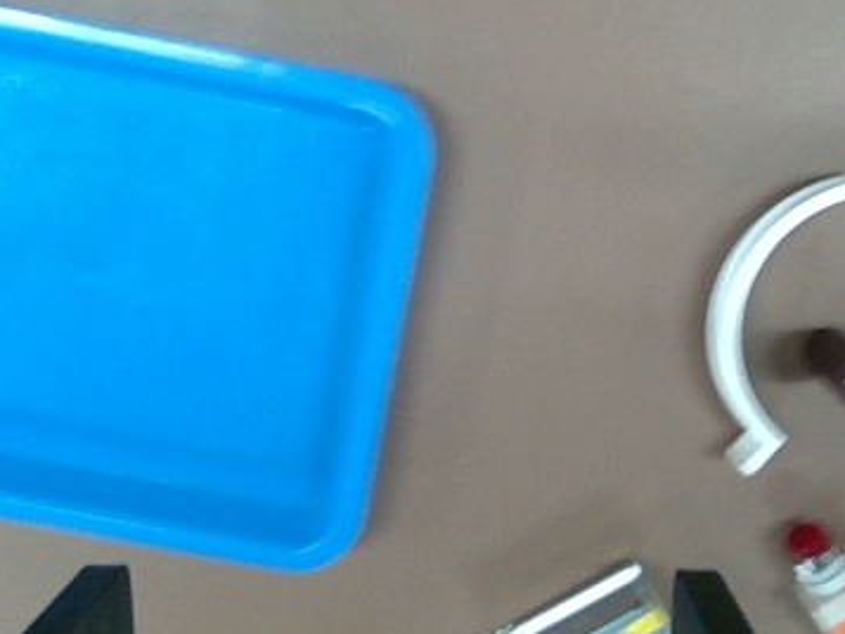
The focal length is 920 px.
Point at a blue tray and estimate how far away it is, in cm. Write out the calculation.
Location: (76, 273)
Opposite edges: (10, 516), (102, 30)
Size in the image = √((102 − 10)² + (516 − 30)²) = 495 px
Actual size ≈ 26.2 cm
Depth = focal length × actual size ÷ size in the image = 920 × 26.2 ÷ 495 = 48.7 cm
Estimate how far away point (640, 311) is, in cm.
49.2
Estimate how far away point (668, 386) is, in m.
0.502
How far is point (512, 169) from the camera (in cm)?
47.5
